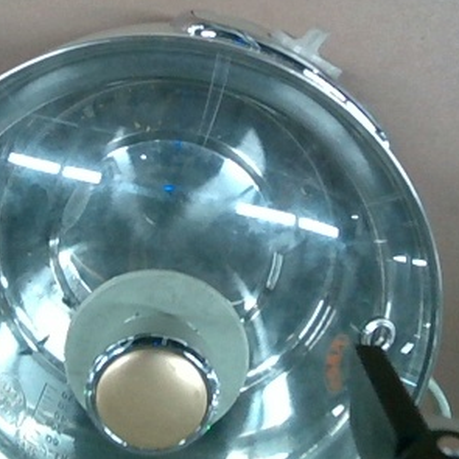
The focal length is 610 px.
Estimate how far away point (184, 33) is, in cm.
24.3
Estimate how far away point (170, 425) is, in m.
0.200
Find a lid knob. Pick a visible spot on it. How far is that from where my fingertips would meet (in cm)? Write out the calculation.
Where the fingertips would meet: at (174, 376), depth: about 16.4 cm
Lid knob: at (151, 391), depth: about 19.8 cm
Forward = object depth - fingertip depth = 19.8 - 16.4 = 3.4 cm
Right of the fingertips: about -0.9 cm
Down from the fingertips: about 1.8 cm
Distance = sqrt(forward^2 + right^2 + down^2) = sqrt(3.4^2 + (-0.9)^2 + 1.8^2) = 4.0 cm
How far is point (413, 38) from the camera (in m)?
0.366
